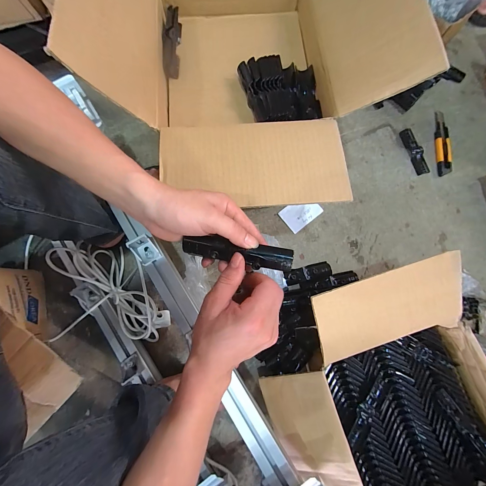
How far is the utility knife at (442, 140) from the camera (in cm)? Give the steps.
Edges: (439, 111), (444, 175)
Actual span parallel to the image plane ≈ 17.0 cm
Span in pixels = √((444 - 439)² + (175 - 111)²) = 64 px
Focal length ≈ 250 px
Depth = focal length × actual span / span in pixels = 250 × 17.0 / 64 = 66.4 cm
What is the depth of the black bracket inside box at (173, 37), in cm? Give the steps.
Edges: (173, 5), (168, 78)
Actual span parallel to the image plane ≈ 13.6 cm
Span in pixels = √((173 - 168)² + (78 - 5)²) = 73 px
Depth = focal length × actual span / span in pixels = 250 × 13.6 / 73 = 46.6 cm
